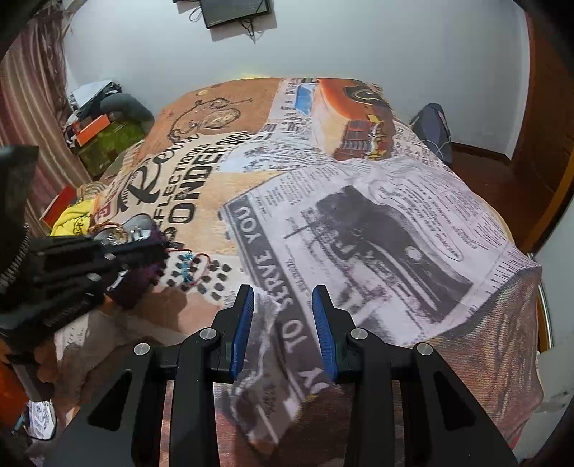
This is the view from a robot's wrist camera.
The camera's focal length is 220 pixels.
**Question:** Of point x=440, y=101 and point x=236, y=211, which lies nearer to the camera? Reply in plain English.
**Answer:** It's point x=236, y=211.

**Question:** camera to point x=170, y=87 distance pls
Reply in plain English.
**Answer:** I'd estimate 1195 millimeters.

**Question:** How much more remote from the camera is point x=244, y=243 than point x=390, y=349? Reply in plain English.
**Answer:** 146 millimeters.

